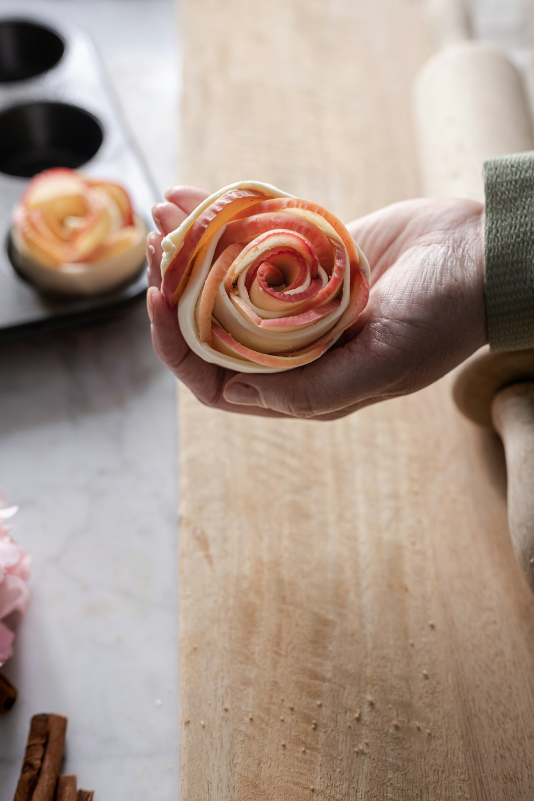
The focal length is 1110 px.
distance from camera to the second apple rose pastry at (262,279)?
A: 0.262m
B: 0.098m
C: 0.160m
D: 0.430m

D: 0.430m

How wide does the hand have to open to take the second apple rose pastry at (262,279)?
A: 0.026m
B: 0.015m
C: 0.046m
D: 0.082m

D: 0.082m

